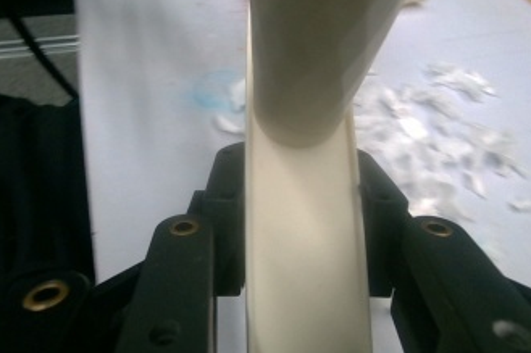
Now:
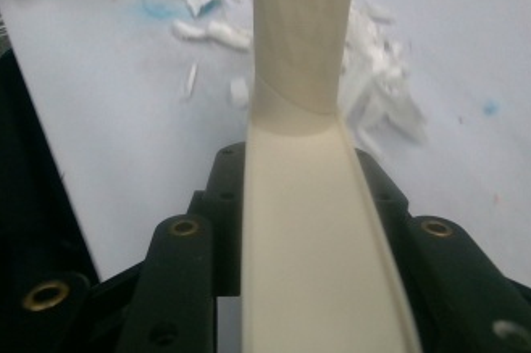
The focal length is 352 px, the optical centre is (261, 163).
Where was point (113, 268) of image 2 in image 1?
hidden
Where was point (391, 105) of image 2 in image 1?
hidden
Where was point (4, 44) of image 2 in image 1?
[73, 59]
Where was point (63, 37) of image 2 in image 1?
[124, 109]
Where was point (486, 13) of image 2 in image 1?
[493, 154]
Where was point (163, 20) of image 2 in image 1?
[208, 109]
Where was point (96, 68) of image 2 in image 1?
[143, 142]
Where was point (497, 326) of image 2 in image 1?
on the gripper
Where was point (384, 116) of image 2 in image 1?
hidden
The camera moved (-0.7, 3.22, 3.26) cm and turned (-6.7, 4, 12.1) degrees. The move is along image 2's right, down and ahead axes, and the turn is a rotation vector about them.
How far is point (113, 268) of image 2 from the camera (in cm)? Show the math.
Same point in image 1: hidden, so can't triangulate
Depth by eye ≈ 15.4 cm
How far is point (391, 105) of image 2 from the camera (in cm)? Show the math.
Same point in image 1: hidden, so can't triangulate
Depth by eye ≈ 20.2 cm
